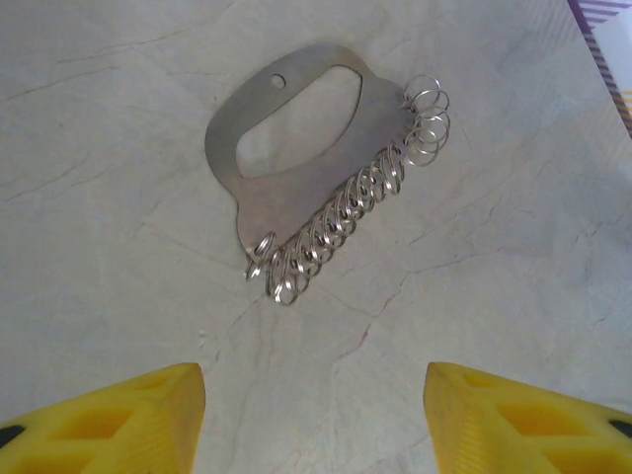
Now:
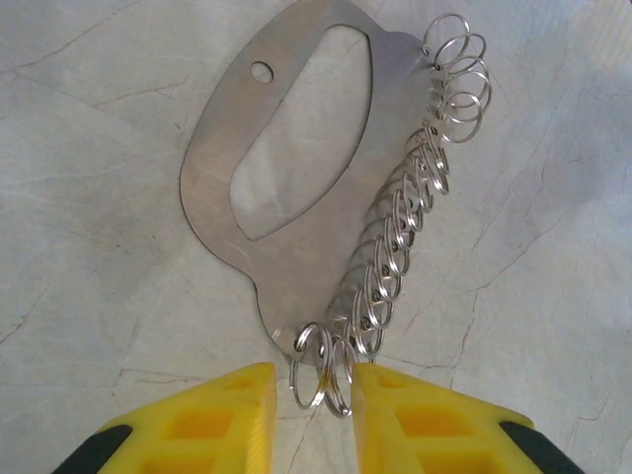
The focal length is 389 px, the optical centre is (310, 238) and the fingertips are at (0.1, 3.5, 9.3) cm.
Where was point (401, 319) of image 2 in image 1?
[338, 267]
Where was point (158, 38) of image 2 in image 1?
[216, 45]
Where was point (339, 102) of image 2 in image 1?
[328, 113]
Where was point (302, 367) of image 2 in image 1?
[257, 268]
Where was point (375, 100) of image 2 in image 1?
[356, 119]
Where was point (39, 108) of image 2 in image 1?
[138, 67]
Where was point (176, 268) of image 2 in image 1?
[191, 177]
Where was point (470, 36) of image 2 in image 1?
[440, 92]
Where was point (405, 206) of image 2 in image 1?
[356, 190]
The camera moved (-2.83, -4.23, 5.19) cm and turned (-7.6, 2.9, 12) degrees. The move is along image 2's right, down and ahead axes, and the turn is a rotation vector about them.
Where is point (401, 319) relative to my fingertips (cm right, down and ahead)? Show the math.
Match in image 1: (338, 267)
Lens distortion: small
With the camera's turn undone = (338, 267) rotated by (7.6, -2.9, -12) degrees = (318, 211)
Shift in y = 211 - 319 = -108 px
Pixels from centre = 211 - 238 = -27 px
Depth = (focal length * move down - pixels from centre * move ahead) / shift = (389 * (-4.23) - (-27) * 5.19) / (-108) = (-1645.47 - (-140.13)) / (-108) = -1505.34 / (-108) = 13.9 cm
Right of the camera = (x - centre x) * depth / focal length = (401 - 310) * 13.9 / 389 = 3.3 cm
Down from the camera = (y - centre y) * depth / focal length = (319 - 238) * 13.9 / 389 = 2.9 cm
Offset = (right, down, depth) - fingertips = (3.3, 2.9, 13.9) - (0.1, 3.5, 9.3) = (3.2, -0.6, 4.6) cm
Between the fingers? no
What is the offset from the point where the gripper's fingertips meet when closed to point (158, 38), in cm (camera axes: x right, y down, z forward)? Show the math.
Match in image 1: (216, 45)
Lens distortion: small
With the camera's turn undone = (216, 45) rotated by (7.6, -2.9, -12) degrees = (139, 1)
Shift in y = 1 - 38 = -37 px
Pixels from centre = 1 - 238 = -237 px
Depth = (focal length * move down - pixels from centre * move ahead) / shift = (389 * (-4.23) - (-237) * 5.19) / (-37) = (-1645.47 - (-1230.03)) / (-37) = -415.44 / (-37) = 11.2 cm
Right of the camera = (x - centre x) * depth / focal length = (158 - 310) * 11.2 / 389 = -4.4 cm
Down from the camera = (y - centre y) * depth / focal length = (38 - 238) * 11.2 / 389 = -5.8 cm
Offset = (right, down, depth) - fingertips = (-4.4, -5.8, 11.2) - (0.1, 3.5, 9.3) = (-4.5, -9.3, 1.9) cm
Between the fingers? no
